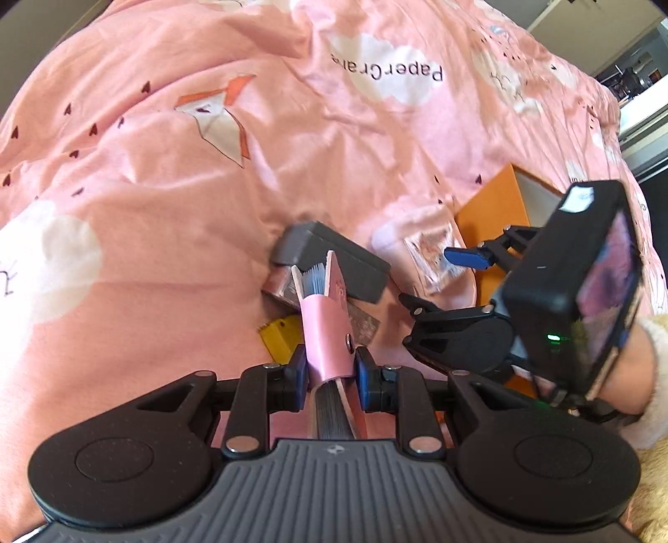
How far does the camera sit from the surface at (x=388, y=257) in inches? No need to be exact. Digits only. 11
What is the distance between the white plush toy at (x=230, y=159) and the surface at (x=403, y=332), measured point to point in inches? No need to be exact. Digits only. White plush toy not visible
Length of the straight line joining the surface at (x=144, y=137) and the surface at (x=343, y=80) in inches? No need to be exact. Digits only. 10
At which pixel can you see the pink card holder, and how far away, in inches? (x=324, y=330), 5 in
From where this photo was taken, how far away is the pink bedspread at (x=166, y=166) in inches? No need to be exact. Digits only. 8
